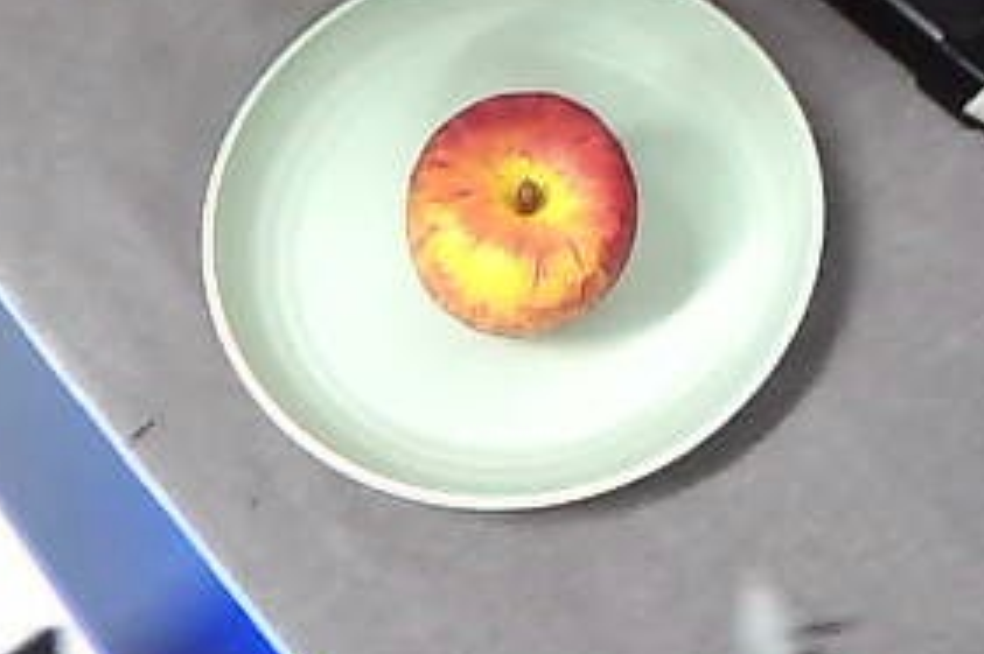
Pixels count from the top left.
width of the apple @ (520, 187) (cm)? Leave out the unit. 6.8
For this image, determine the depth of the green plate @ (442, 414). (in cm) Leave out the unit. 50.4
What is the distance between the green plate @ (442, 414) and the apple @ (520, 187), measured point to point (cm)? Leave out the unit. 8.1
